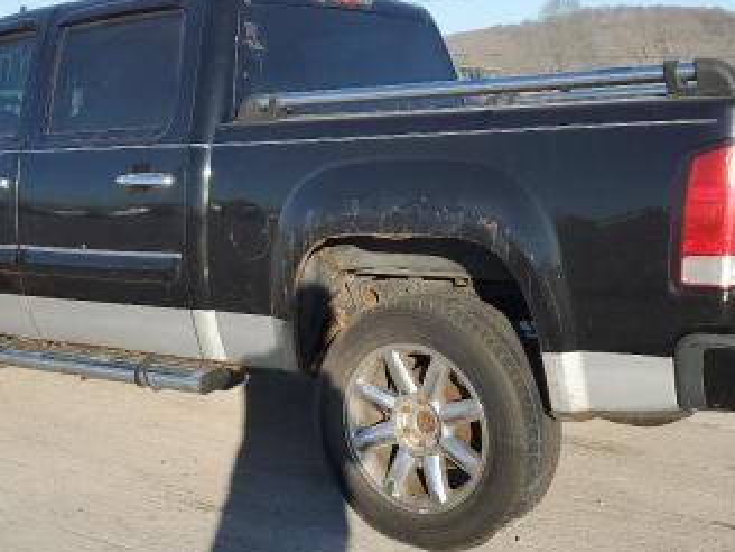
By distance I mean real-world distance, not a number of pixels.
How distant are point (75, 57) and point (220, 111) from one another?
999 mm

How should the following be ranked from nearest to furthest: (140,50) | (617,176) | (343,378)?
(617,176) → (343,378) → (140,50)

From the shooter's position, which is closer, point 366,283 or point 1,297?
point 366,283

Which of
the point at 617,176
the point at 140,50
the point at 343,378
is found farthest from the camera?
the point at 140,50

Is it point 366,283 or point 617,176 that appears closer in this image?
point 617,176

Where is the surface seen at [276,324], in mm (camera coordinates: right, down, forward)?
(-348, 184, 4270)

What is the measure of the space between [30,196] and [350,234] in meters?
1.79

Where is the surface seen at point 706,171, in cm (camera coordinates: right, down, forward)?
(96, -30, 320)

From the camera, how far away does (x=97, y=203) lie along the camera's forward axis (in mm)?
4693

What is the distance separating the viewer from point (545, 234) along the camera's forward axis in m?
3.51

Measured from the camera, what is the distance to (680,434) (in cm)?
520

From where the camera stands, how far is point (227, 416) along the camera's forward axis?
5.60 m

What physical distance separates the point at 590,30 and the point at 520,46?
12.2m

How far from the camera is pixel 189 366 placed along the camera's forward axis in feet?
15.0

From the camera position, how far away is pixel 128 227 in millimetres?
4599

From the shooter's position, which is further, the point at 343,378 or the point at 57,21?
the point at 57,21

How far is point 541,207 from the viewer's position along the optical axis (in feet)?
11.5

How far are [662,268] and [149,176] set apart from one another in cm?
214

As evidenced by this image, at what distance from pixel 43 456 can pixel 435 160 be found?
2.48 meters

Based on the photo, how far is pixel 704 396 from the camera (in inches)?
131

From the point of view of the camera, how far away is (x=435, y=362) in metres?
3.86

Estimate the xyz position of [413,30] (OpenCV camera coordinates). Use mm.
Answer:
(229, -1234, 5623)

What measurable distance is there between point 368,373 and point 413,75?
1.98m
